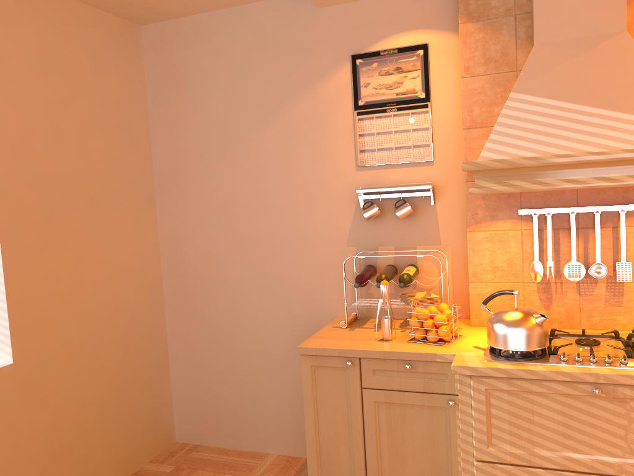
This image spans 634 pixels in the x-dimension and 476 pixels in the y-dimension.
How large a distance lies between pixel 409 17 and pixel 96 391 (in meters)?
2.61

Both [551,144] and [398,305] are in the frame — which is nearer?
[551,144]

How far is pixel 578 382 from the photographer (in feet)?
6.69

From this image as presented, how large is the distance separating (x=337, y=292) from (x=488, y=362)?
1133 mm

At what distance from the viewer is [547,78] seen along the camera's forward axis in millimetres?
2218

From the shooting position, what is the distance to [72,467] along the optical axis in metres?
2.83

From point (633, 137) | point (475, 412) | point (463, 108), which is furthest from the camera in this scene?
point (463, 108)

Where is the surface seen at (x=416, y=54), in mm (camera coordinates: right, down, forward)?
(521, -953, 2860)

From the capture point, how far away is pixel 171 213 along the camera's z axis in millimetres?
3498

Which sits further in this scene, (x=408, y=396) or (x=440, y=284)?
(x=440, y=284)

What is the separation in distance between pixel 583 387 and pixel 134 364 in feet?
8.02

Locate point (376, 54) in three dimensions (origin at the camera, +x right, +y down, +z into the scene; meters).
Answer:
(0.32, -0.98, 2.93)

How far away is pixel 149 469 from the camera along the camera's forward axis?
330 cm

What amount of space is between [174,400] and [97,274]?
1.09m

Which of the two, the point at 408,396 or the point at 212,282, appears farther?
the point at 212,282

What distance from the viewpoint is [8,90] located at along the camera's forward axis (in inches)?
100

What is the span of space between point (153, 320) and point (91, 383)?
604 millimetres

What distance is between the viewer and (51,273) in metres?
2.74

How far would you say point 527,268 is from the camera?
2.63m

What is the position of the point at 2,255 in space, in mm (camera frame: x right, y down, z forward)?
(-1427, 77, 2488)

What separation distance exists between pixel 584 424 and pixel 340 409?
3.39ft

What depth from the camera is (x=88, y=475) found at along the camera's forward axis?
294 cm

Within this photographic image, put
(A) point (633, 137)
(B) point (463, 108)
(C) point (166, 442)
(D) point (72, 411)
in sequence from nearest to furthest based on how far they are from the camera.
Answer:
1. (A) point (633, 137)
2. (B) point (463, 108)
3. (D) point (72, 411)
4. (C) point (166, 442)
